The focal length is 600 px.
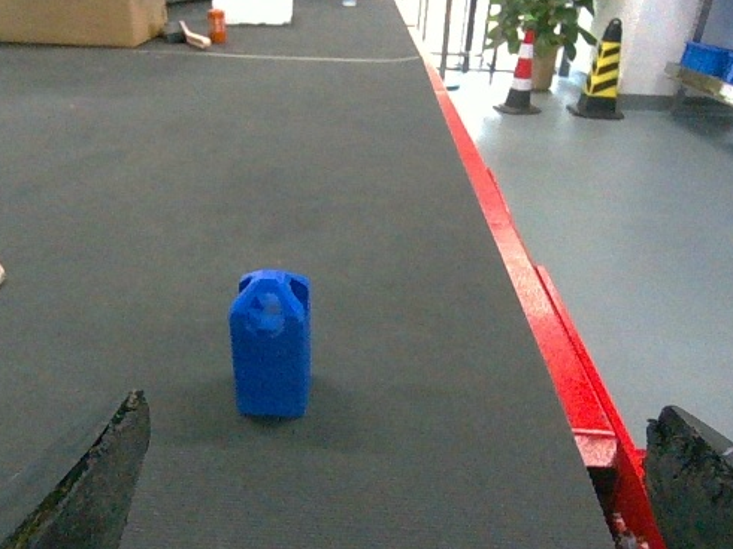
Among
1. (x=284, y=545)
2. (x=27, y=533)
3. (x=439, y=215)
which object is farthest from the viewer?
(x=439, y=215)

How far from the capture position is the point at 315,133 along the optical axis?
0.94m

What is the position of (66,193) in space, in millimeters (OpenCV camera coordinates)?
(-360, -98, 695)

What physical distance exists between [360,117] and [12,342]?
70.8 centimetres

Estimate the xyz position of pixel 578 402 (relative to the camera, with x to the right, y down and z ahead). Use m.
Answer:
(0.146, 0.089, 0.426)

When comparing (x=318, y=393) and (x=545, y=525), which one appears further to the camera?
(x=318, y=393)

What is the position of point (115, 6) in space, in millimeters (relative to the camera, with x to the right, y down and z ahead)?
(-618, -661, 1422)

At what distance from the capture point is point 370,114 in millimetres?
1036

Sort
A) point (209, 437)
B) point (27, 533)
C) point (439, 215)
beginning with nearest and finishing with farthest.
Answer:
point (27, 533) < point (209, 437) < point (439, 215)

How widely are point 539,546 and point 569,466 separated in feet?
0.21

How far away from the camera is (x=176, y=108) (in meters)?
1.02

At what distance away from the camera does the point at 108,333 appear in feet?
1.50

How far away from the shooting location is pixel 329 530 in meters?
0.32

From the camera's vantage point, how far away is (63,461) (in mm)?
77

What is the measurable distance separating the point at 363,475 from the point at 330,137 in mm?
655

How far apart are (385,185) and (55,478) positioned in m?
0.71

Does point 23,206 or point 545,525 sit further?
point 23,206

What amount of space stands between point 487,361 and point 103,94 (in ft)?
3.09

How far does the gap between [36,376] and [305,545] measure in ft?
0.76

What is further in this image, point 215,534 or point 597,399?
point 597,399

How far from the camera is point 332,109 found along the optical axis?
3.430ft

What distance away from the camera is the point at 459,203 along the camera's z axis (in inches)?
28.43

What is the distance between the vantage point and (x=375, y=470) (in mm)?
356
